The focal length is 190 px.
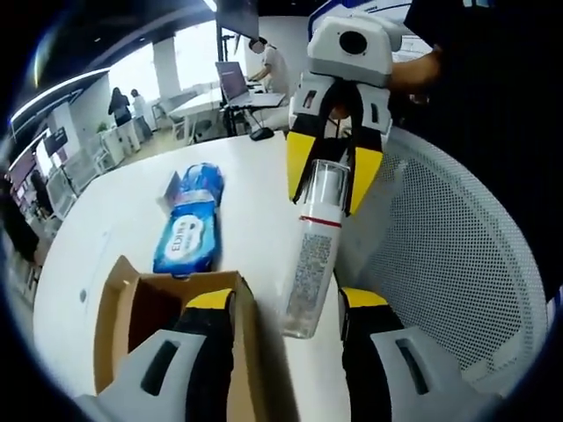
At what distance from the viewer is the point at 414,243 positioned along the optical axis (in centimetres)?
19.6

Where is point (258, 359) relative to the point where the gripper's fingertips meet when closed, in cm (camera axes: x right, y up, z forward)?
(-3.4, -12.7, 4.0)

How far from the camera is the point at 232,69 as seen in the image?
2.566ft

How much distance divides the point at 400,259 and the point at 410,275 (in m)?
0.027

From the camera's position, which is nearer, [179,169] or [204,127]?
[179,169]

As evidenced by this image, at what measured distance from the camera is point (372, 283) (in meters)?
0.242

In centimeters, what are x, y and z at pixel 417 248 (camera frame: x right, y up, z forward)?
(16.3, -5.0, 19.2)

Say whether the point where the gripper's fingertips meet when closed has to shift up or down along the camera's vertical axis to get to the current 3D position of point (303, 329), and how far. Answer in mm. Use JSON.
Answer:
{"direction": "down", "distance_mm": 28}

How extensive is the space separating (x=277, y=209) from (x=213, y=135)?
2269 mm

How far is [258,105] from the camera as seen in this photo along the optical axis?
0.761 meters

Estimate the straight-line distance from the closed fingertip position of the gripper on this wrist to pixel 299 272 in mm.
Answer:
23

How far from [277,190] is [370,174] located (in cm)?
34.5

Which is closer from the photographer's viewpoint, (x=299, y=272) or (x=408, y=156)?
(x=299, y=272)

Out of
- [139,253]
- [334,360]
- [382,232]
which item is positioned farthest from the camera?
[139,253]

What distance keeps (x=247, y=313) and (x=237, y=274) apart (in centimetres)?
4.7

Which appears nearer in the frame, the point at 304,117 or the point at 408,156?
the point at 304,117

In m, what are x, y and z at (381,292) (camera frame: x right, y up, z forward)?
(0.133, -0.120, 0.225)

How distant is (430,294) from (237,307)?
0.222 meters

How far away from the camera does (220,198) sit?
0.428m

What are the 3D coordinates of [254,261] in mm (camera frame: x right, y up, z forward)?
(-58, -89, 307)

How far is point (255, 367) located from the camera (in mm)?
141

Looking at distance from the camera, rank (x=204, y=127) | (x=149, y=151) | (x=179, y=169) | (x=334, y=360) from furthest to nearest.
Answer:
(x=149, y=151)
(x=204, y=127)
(x=179, y=169)
(x=334, y=360)

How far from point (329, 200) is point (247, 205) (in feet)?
1.052

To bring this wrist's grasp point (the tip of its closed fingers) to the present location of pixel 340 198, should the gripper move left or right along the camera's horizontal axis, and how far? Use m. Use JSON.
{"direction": "right", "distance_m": 0.036}

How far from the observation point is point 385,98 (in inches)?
5.12

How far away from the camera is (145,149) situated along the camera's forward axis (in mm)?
2913

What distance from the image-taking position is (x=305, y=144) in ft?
0.398
